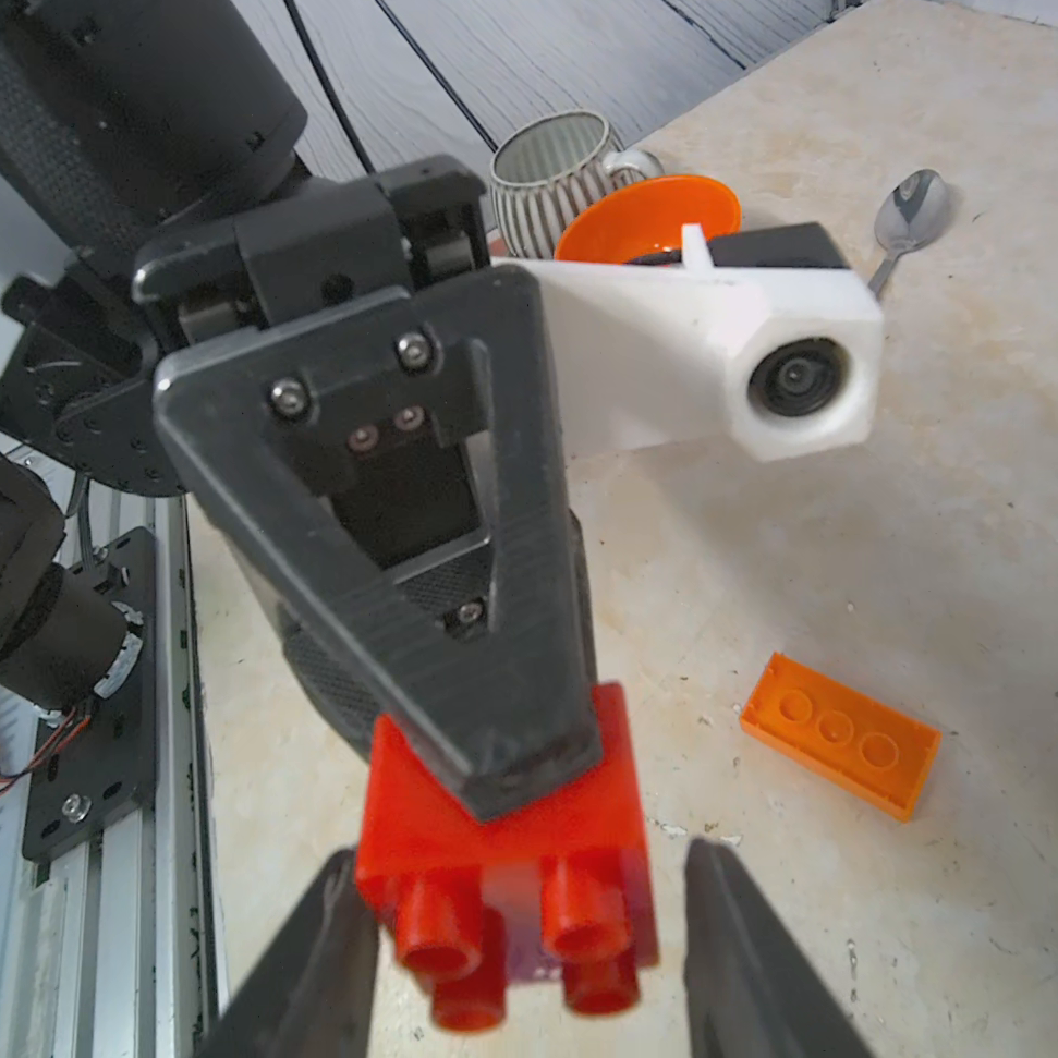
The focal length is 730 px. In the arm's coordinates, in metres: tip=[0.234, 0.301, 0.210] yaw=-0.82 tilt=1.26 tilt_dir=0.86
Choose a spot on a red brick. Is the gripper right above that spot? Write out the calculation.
Red brick: at (503, 836)
Going straight down, the gripper lands at: (539, 863)
Gap right in the image ≈ 0.002 m
Gap up in the image ≈ -0.003 m
Image right, in the arm's axes = (cos(yaw), sin(yaw)) = (cos(-0.82), sin(-0.82)) = (0.682, -0.731)
Image up, in the arm's axes = (-sin(yaw), cos(yaw)) = (0.731, 0.682)
Move = gap right · image right + gap up · image up = 0.002 · (0.682, -0.731) + (-0.003) · (0.731, 0.682) = (-0.001, -0.004) m
New position = tip + move = (0.234, 0.301) + (-0.001, -0.004) = (0.233, 0.297) m
Distance to move = √((-0.001)² + (-0.004)²) = 0.004 m
Lined up (within 0.02 m)? 0.004 < 0.02, so yes
